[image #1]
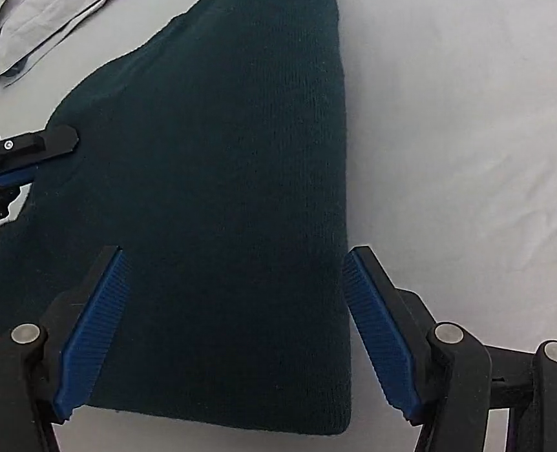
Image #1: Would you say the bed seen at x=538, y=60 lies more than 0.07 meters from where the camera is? Yep
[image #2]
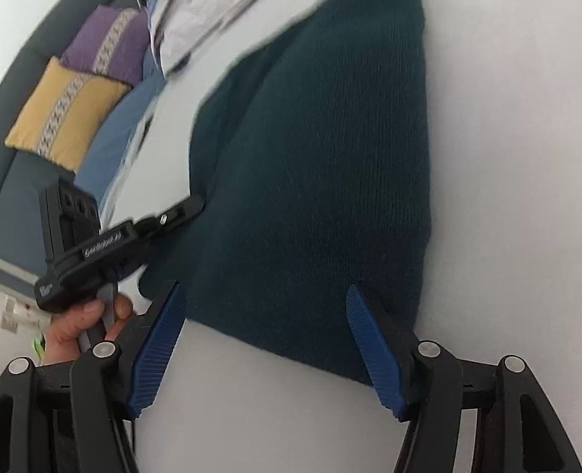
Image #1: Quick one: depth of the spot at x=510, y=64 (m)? 0.157 meters
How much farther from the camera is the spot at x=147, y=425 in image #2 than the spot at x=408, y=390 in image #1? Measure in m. 0.228 meters
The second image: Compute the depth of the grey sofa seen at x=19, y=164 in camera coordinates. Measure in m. 0.982 meters
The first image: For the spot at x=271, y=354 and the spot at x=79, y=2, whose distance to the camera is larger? The spot at x=79, y=2
